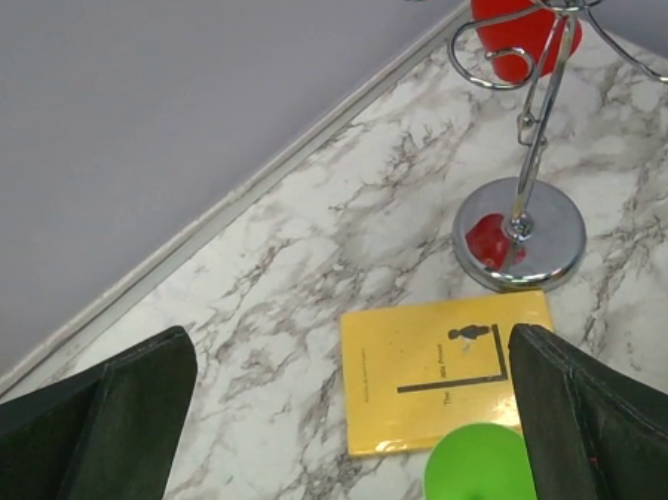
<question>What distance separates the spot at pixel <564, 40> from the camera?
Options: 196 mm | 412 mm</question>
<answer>412 mm</answer>
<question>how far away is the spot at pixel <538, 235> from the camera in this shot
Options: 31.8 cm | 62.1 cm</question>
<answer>62.1 cm</answer>
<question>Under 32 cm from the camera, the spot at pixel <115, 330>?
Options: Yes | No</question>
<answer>No</answer>
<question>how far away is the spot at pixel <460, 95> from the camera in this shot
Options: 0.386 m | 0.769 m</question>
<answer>0.769 m</answer>
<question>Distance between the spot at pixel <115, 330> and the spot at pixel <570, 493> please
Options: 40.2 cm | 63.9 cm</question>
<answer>63.9 cm</answer>
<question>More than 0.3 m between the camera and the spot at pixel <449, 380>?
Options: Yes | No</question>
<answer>Yes</answer>
